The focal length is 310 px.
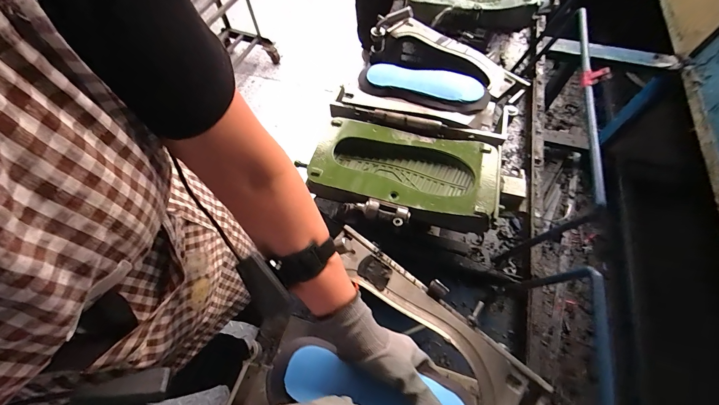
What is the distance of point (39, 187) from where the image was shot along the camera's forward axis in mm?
159

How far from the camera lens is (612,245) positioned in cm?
136.3

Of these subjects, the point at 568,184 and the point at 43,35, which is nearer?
the point at 43,35

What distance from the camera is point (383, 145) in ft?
2.012

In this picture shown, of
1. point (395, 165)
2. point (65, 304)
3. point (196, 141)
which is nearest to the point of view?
point (65, 304)

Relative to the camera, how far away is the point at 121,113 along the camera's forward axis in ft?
0.665

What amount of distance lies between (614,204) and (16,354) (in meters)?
1.785

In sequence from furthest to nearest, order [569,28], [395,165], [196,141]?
1. [569,28]
2. [395,165]
3. [196,141]

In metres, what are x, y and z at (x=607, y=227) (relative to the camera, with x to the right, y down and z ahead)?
(1.120, 0.114, 1.381)

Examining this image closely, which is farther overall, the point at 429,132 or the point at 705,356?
the point at 705,356

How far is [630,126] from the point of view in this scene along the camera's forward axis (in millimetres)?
1389

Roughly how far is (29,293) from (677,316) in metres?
1.842

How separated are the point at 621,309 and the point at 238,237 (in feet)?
5.311

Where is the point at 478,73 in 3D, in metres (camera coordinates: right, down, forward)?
(0.272, -0.293, 0.696)

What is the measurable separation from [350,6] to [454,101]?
2042 mm

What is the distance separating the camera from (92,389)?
0.267 m

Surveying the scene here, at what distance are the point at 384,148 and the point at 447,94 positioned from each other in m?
0.173

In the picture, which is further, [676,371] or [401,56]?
[676,371]

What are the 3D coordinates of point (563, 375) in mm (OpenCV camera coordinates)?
(719, 610, 1077)

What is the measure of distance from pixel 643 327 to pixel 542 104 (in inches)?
44.64

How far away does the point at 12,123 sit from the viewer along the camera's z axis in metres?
0.143

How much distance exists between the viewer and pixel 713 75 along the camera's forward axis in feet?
3.097

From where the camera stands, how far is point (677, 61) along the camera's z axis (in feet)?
3.414
